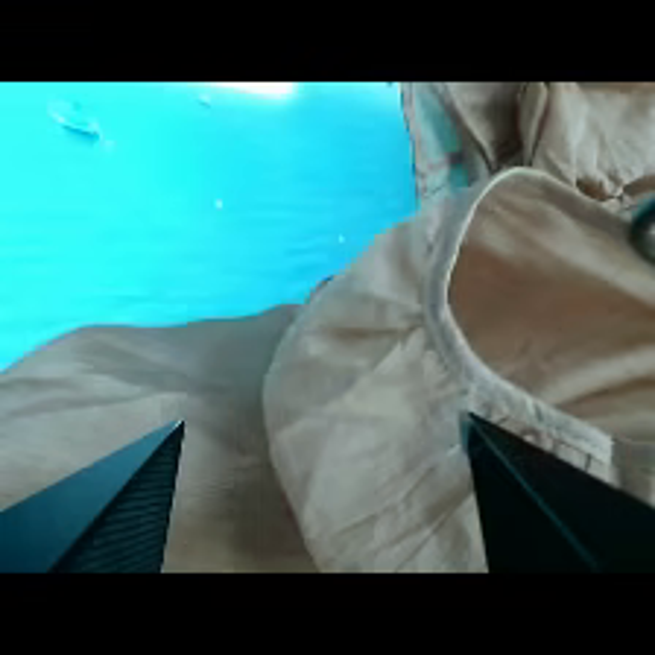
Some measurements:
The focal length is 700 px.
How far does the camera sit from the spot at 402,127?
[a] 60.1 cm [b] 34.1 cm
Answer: b
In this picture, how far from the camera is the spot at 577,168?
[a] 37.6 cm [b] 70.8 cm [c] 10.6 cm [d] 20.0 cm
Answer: a
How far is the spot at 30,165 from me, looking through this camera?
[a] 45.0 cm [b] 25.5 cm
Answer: b
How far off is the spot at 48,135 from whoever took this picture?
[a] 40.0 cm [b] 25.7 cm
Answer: b
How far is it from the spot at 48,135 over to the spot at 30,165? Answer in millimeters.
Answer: 13 mm
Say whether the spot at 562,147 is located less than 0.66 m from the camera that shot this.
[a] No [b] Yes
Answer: b
